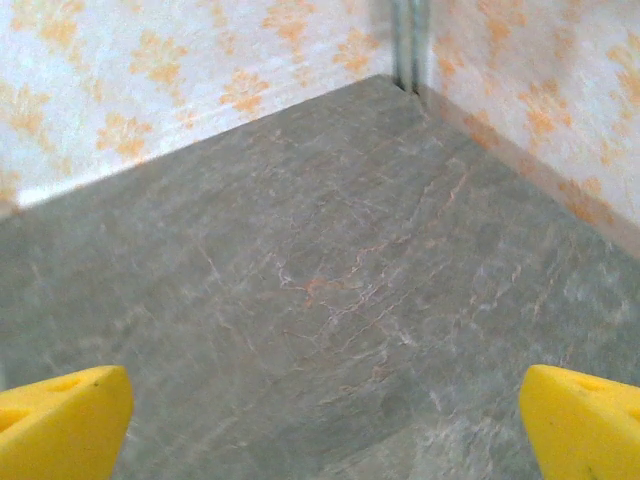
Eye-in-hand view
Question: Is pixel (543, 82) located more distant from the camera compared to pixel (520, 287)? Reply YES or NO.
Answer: YES

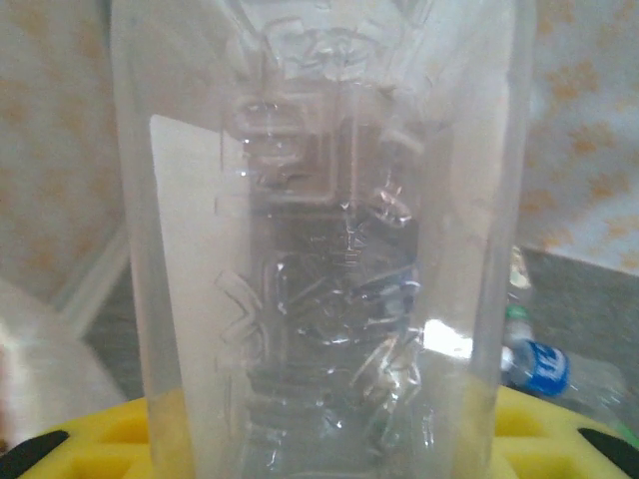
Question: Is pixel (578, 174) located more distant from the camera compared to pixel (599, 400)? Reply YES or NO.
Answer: YES

